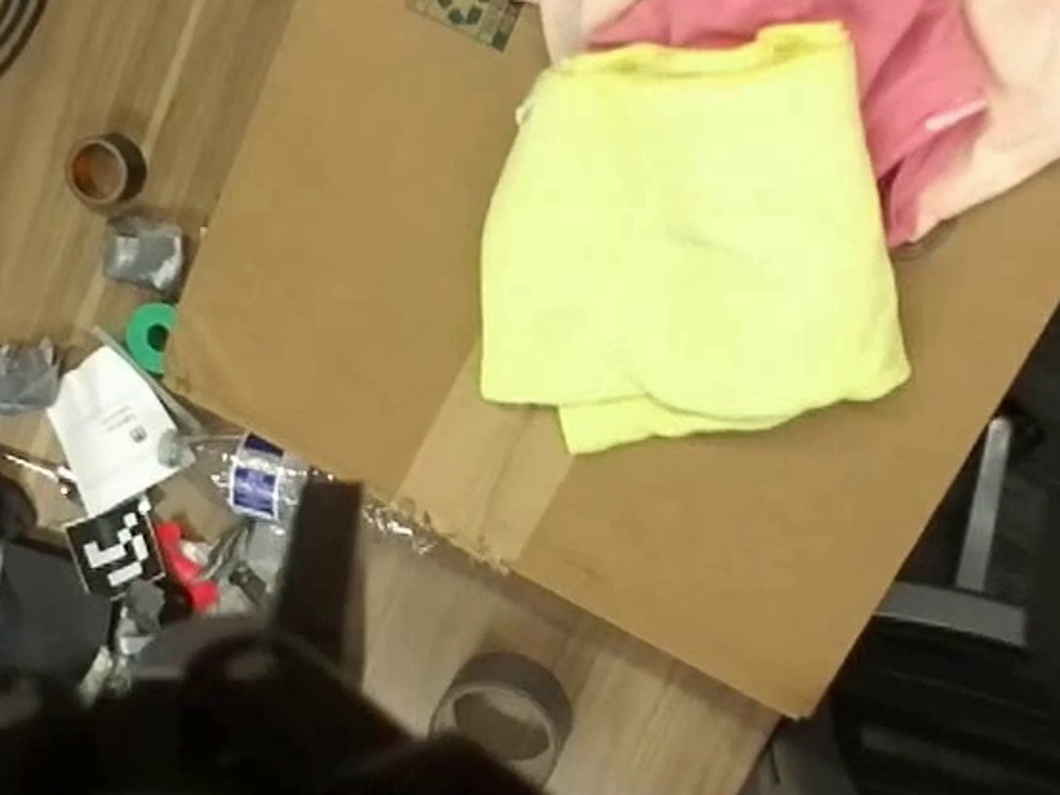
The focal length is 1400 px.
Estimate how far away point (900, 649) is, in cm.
108.9
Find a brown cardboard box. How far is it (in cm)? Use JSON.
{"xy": [731, 538], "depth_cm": 63.6}
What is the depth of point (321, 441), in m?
0.681
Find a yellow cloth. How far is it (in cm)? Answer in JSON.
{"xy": [689, 281], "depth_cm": 57.3}
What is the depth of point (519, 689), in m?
0.942
